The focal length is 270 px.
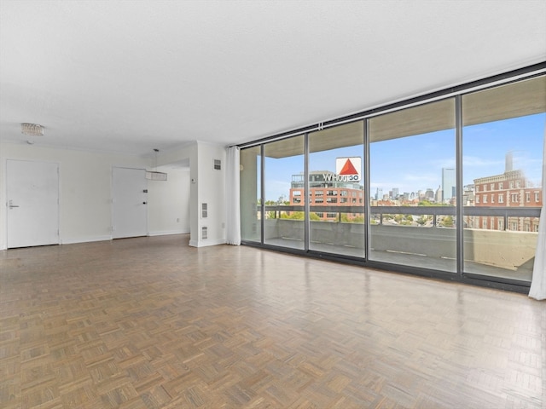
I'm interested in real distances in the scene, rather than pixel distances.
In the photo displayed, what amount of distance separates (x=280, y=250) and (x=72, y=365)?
4.58m

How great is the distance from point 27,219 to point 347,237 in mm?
7772

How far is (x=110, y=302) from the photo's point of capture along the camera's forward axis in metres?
2.96

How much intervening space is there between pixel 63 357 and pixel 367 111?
4731mm

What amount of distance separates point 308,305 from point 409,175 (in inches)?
105

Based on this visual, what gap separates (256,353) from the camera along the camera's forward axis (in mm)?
1919

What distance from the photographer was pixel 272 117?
4.86 m

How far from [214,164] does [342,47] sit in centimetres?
492

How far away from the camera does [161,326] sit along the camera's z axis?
7.70 ft

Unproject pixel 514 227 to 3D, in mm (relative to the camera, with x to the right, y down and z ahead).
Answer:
(2947, 286, 3312)

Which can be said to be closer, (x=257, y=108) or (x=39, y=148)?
(x=257, y=108)

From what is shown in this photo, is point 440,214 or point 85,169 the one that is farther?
point 85,169

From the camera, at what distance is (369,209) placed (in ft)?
15.1

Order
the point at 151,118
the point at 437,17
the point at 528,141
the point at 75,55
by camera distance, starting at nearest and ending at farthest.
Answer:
the point at 437,17 < the point at 75,55 < the point at 528,141 < the point at 151,118

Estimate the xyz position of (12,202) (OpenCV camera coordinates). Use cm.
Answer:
(-638, -5, 665)

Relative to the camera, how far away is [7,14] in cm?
212

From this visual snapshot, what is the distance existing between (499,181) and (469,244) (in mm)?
880

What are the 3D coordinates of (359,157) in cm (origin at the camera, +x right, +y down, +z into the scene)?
(150, -82, 472)

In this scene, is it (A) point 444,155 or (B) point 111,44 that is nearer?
(B) point 111,44

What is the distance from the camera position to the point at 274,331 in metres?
2.25

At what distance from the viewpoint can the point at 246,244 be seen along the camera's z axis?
691 cm

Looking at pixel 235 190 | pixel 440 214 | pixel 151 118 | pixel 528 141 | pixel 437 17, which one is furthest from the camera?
pixel 235 190

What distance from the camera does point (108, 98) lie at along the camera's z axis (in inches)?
153
